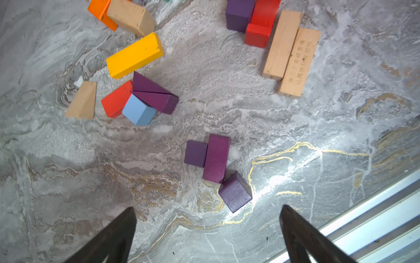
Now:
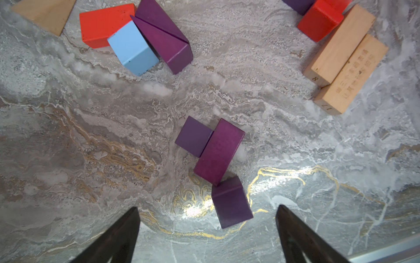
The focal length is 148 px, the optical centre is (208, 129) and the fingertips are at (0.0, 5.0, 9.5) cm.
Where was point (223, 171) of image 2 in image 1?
[223, 171]
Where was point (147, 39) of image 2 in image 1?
[144, 102]
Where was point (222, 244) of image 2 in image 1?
[243, 226]
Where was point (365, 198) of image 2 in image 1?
[349, 155]
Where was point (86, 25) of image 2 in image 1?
[106, 106]
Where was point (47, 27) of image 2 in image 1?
[85, 116]
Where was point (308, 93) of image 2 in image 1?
[271, 89]
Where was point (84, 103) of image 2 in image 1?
[120, 156]
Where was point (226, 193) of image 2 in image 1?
[230, 187]
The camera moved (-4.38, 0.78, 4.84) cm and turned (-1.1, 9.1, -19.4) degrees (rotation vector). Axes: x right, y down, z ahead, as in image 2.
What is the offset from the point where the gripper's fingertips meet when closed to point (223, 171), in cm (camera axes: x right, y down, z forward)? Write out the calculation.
Same point in image 1: (223, 171)
Lens distortion: small
Corrected for the turn = (223, 171) rotated by (1.1, -9.1, 19.4) degrees = (186, 167)
Parallax in x = 186 - 223 = -37 px
Pixels from centre = 186 - 208 = -22 px
Depth = (focal length * move right - pixels from centre * move ahead) / parallax = (148 * (-4.38) - (-22) * 4.84) / (-37) = (-648.24 - (-106.48)) / (-37) = -541.76 / (-37) = 14.6 cm
Right of the camera ≈ 1.5 cm
Down from the camera ≈ 3.9 cm
From the fingertips = (right, down, depth) - fingertips = (1.5, 3.9, 14.6) - (0.0, 5.0, 9.5) = (1.5, -1.1, 5.1) cm
Between the fingers? no
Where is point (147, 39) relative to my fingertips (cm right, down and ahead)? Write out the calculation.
Same point in image 1: (144, 102)
Lens distortion: small, but non-square pixels can throw off triangulation
Depth ≈ 14.4 cm
Right of the camera ≈ -6.0 cm
Down from the camera ≈ -8.1 cm
From the fingertips = (right, down, depth) - fingertips = (-6.0, -8.1, 14.4) - (0.0, 5.0, 9.5) = (-6.0, -13.1, 4.9) cm
Between the fingers? no
